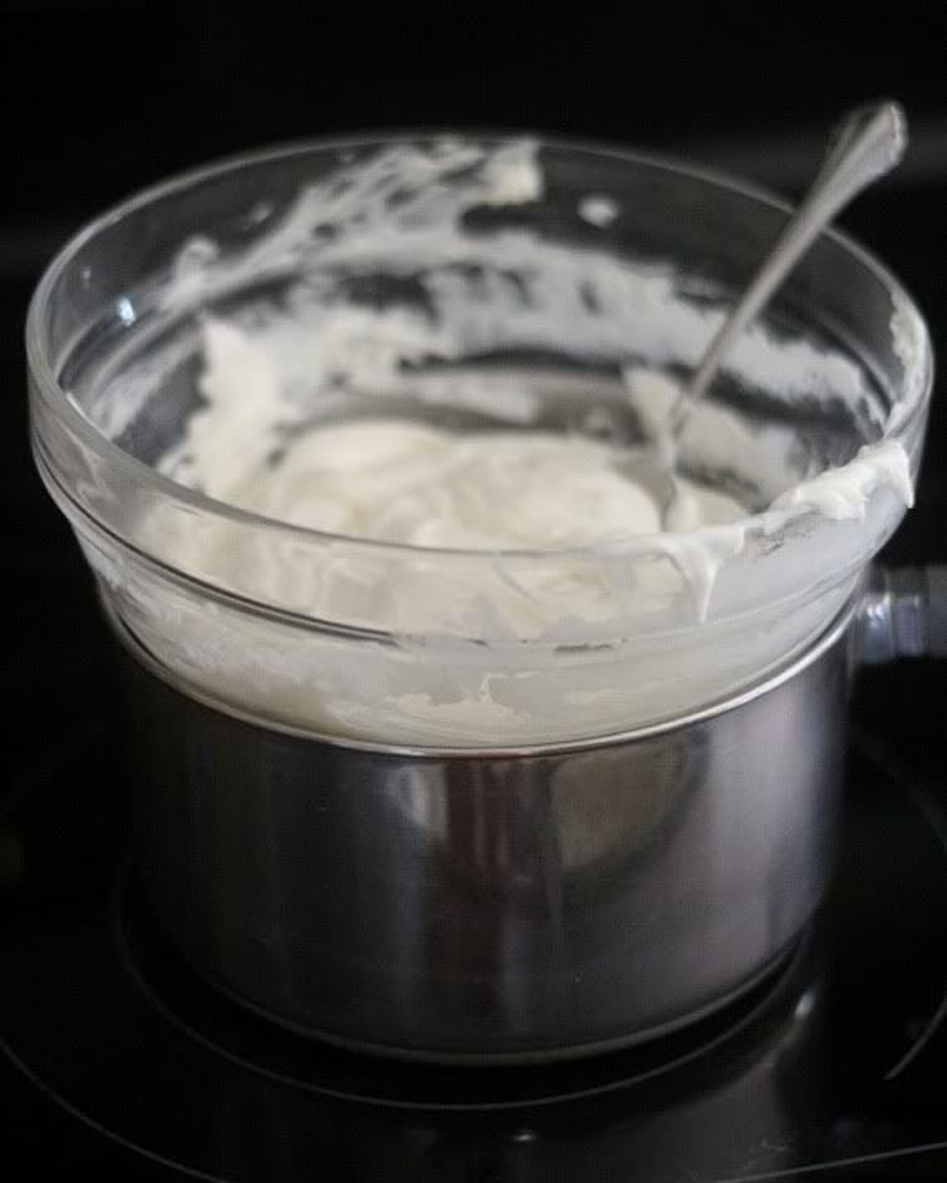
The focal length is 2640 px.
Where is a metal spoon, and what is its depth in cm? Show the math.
Location: (816, 211)
Edge pixels: (647, 481), (893, 102)
Apparent size = sqrt((893 - 647)**2 + (481 - 102)**2) = 452 px
Real size ~ 10.7 cm
Distance from the camera = focal length * real size / apparent size = 2640 * 10.7 / 452 = 62.5 cm
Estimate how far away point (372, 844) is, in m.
0.54
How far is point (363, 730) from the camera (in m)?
0.53
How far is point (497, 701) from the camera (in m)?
0.53
